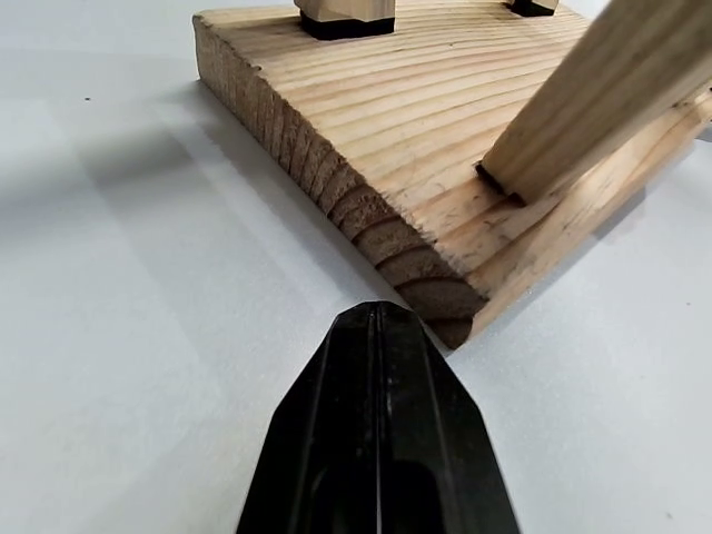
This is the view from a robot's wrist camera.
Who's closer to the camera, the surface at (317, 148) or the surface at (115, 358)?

surface at (115, 358)

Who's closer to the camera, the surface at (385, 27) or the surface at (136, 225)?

surface at (136, 225)

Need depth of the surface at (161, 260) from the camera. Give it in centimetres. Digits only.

9.1

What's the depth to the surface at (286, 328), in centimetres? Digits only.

8.8

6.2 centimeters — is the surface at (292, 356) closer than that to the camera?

no

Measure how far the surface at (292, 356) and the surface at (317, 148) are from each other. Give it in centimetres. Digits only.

6.2

